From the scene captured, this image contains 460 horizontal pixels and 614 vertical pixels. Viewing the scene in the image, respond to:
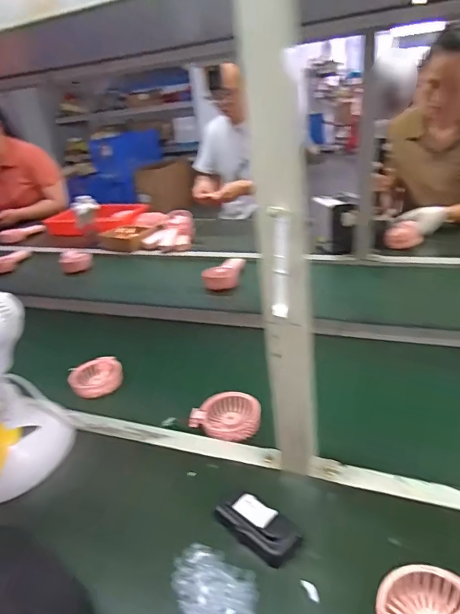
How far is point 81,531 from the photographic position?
51.2 cm

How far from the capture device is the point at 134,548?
20.34 inches

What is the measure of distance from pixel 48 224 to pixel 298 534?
5.431ft

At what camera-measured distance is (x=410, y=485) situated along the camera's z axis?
1.808ft

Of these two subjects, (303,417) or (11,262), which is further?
(11,262)

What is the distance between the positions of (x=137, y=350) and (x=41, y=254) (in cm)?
72.1

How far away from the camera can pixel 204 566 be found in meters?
0.469

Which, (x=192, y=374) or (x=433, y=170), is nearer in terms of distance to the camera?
(x=192, y=374)

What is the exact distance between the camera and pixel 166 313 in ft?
3.990

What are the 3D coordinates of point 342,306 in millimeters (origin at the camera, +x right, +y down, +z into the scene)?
(342, -1, 1333)

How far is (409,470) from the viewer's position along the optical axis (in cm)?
56.9

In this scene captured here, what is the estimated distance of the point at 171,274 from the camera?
1427mm

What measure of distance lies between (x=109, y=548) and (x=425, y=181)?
1.378 m

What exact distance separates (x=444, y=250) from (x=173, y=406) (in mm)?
962

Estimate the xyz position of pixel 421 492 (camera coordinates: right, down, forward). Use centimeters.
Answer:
(23.7, 22.9, 54.2)

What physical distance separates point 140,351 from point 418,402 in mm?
701

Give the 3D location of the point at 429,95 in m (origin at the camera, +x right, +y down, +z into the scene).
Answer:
(0.572, -0.609, 1.260)

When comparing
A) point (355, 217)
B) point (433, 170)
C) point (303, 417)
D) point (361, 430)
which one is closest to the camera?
point (303, 417)

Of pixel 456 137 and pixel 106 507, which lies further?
pixel 456 137

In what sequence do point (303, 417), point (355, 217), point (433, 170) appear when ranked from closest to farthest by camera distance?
point (303, 417) < point (355, 217) < point (433, 170)

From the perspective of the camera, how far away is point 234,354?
128.6 cm

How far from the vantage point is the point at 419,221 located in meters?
1.317

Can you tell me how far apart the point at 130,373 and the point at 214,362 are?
26.8 cm
